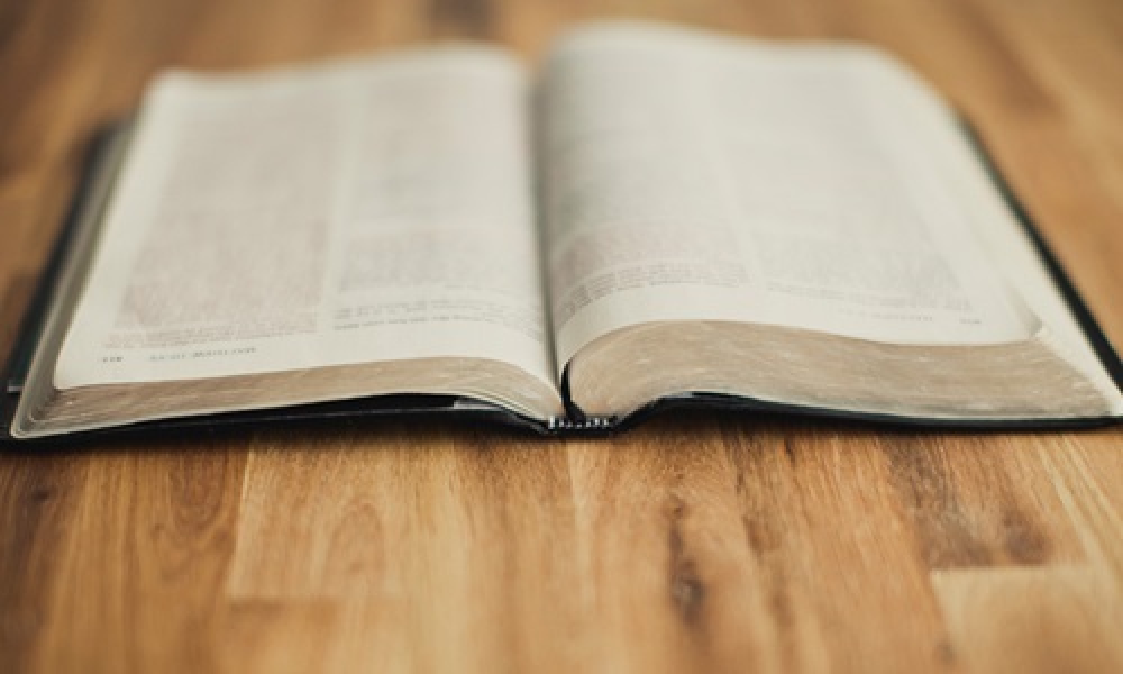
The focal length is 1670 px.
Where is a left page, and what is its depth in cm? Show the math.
Pixel: (320, 228)
Opposite edges: (90, 277), (531, 178)
Size in the image = √((531 − 90)² + (277 − 178)²) = 452 px
Actual size ≈ 13.9 cm
Distance = focal length × actual size / size in the image = 1670 × 13.9 / 452 = 51.4 cm
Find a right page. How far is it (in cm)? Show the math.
Pixel: (755, 196)
Opposite edges: (544, 133), (1034, 322)
Size in the image = √((1034 − 544)² + (322 − 133)²) = 525 px
Actual size ≈ 16.1 cm
Distance = focal length × actual size / size in the image = 1670 × 16.1 / 525 = 51.2 cm
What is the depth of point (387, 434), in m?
0.472
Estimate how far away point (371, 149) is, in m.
0.552
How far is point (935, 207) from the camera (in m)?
0.521
